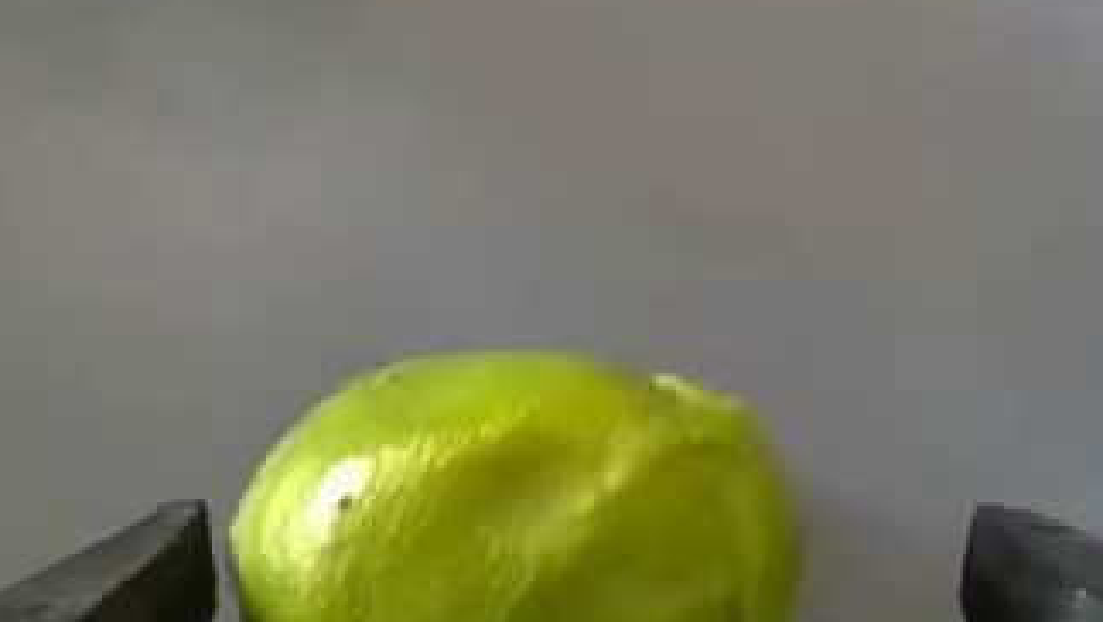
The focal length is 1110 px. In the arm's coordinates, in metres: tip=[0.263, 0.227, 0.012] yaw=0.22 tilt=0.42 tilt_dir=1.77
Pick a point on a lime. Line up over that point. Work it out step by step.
Lime: pixel (520, 582)
Going straight down, the gripper lands at: (596, 553)
Gap right in the image: about -0.007 m
Gap up in the image: about 0.000 m
Image right, in the arm's axes = (cos(yaw), sin(yaw)) = (cos(0.22), sin(0.22)) = (0.976, 0.218)
Image up, in the arm's axes = (-sin(yaw), cos(yaw)) = (-0.218, 0.976)
Move = gap right * image right + gap up * image up = -0.007 * (0.976, 0.218) + 0.000 * (-0.218, 0.976) = (-0.007, -0.002) m
New position = tip + move = (0.263, 0.227) + (-0.007, -0.002) = (0.256, 0.225) m
Distance to move = sqrt((-0.007)^2 + (-0.002)^2) = 0.007 m
Lined up to begin with (within 0.02 m)? 0.007 < 0.02, so yes
